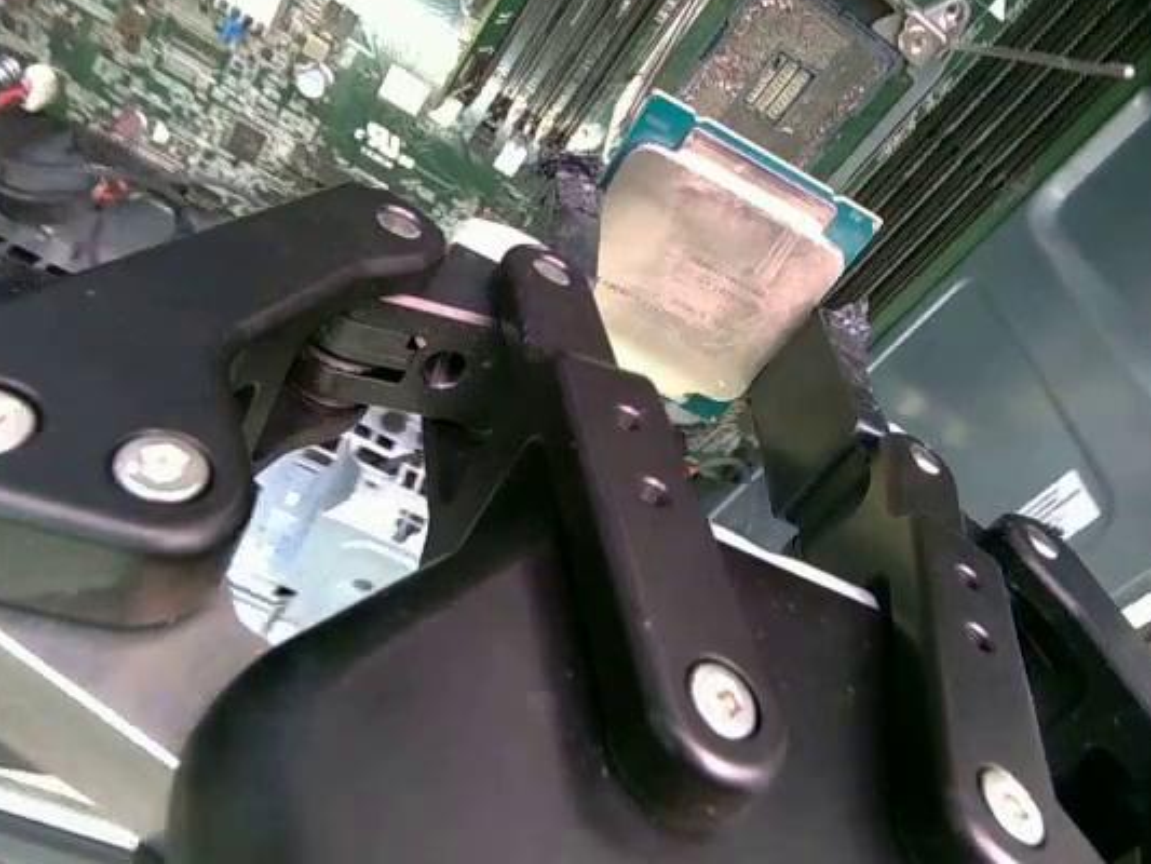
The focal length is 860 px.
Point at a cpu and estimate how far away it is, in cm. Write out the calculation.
Pixel: (718, 273)
Opposite edges: (600, 203), (800, 323)
Apparent span = sqrt((800 - 600)^2 + (323 - 203)^2) = 233 px
Actual span ≈ 4.1 cm
Distance from the camera = focal length * actual span / apparent span = 860 * 4.1 / 233 = 15.1 cm
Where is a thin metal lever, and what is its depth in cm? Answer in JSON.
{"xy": [1041, 59], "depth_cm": 22.5}
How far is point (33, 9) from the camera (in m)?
0.26
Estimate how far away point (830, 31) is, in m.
0.25
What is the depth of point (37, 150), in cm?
28.2
